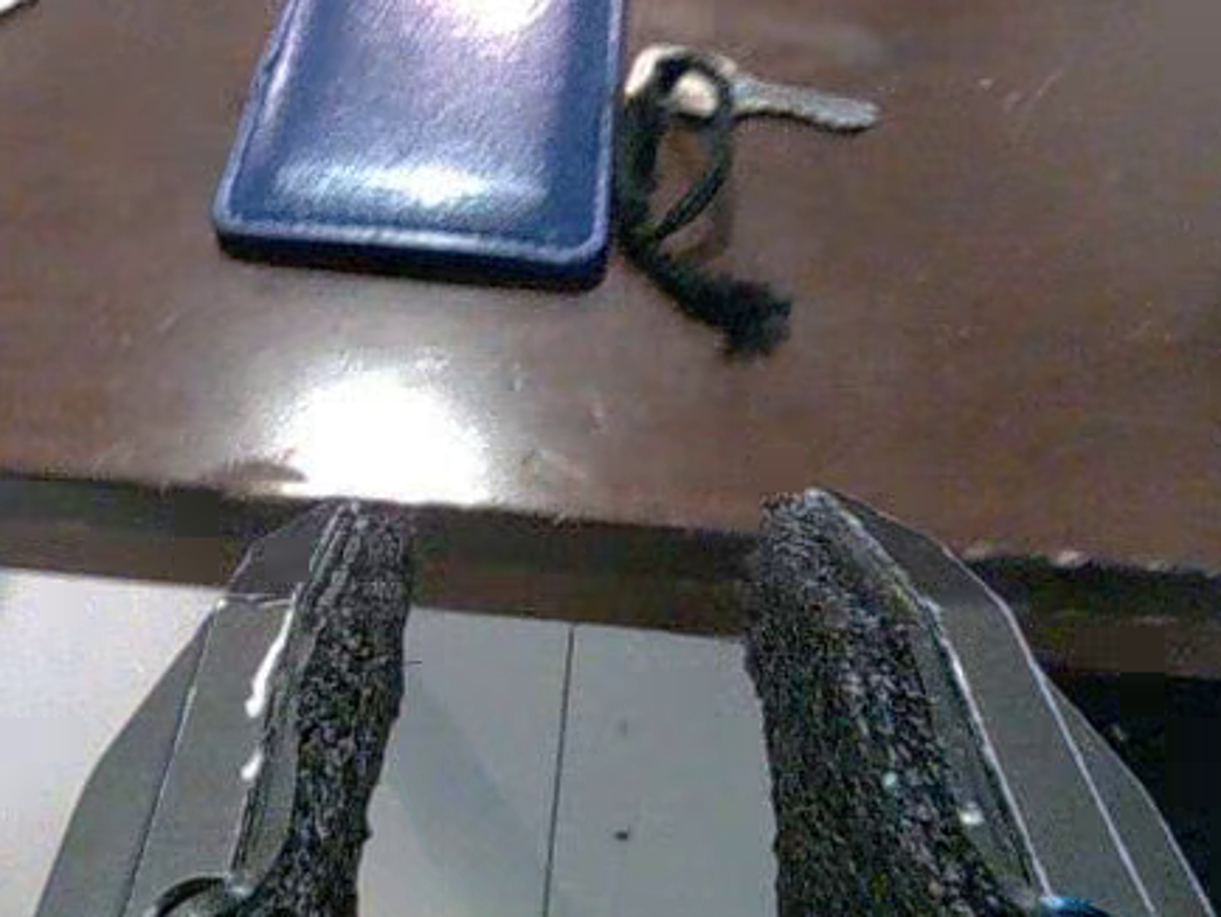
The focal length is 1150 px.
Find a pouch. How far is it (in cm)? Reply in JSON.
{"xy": [431, 80], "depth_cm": 21.8}
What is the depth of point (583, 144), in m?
0.209
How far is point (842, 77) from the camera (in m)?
0.234
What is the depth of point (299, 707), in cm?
7.8
